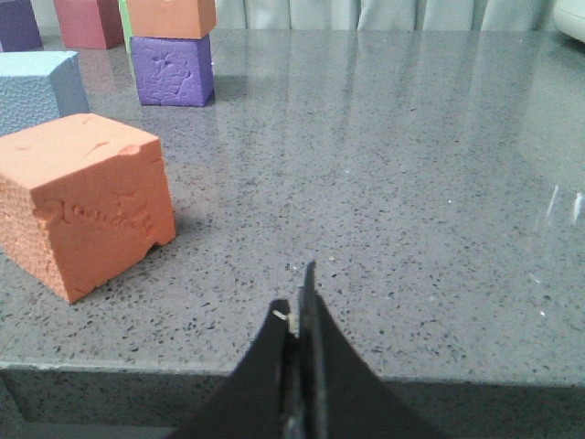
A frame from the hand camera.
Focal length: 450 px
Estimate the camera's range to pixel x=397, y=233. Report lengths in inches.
9.8 inches
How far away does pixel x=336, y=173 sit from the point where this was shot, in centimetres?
30.9 centimetres
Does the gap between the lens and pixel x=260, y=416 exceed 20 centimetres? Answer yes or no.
No
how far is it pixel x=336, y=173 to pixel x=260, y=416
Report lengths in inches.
9.9 inches
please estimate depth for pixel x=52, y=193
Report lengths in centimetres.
17.8 centimetres
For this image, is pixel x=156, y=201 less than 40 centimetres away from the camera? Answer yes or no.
Yes
